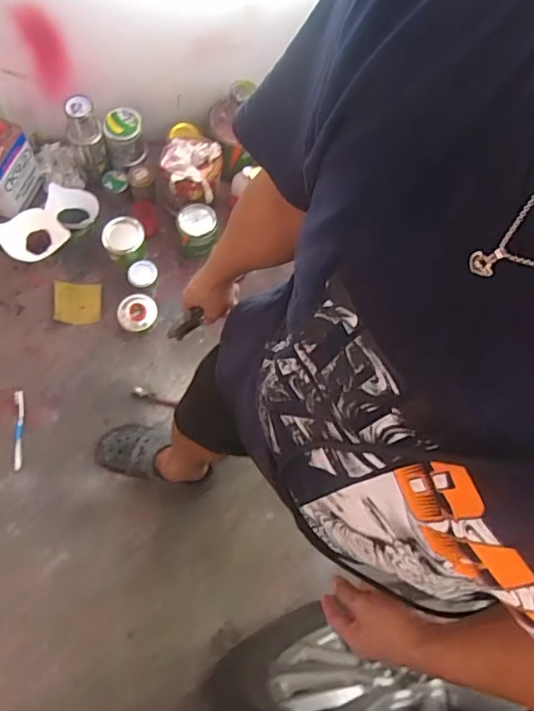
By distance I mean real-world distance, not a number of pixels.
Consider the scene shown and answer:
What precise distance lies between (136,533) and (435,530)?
106.6cm

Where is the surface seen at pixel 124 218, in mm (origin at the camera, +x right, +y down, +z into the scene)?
(-382, -366, 1281)

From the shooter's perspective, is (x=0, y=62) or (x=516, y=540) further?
(x=0, y=62)

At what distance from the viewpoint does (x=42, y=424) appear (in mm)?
1258

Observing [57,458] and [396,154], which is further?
[57,458]

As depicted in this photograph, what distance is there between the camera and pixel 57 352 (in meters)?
1.311

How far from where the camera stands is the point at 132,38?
113.3 cm

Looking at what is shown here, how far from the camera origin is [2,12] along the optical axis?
0.909 m

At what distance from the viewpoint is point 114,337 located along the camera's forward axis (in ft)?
4.385

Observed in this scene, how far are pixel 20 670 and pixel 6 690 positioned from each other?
0.138 ft

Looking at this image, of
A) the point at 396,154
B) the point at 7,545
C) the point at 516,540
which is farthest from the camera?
the point at 7,545

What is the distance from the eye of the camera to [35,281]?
133.3 cm

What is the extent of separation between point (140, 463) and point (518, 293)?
109.9 centimetres

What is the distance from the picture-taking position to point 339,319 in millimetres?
281

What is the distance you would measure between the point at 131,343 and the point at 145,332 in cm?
4.8

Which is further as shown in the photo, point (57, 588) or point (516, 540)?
point (57, 588)

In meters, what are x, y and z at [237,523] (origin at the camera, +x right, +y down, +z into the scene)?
(-0.083, 0.373, 1.266)

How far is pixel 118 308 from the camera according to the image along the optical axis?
1314mm

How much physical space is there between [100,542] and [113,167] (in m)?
0.980

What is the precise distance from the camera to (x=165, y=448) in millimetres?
1202

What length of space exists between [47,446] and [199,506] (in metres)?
0.388

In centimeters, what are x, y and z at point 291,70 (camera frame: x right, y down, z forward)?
(1.7, -20.8, 35.0)

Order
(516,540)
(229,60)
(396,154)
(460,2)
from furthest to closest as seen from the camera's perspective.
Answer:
(229,60)
(516,540)
(396,154)
(460,2)
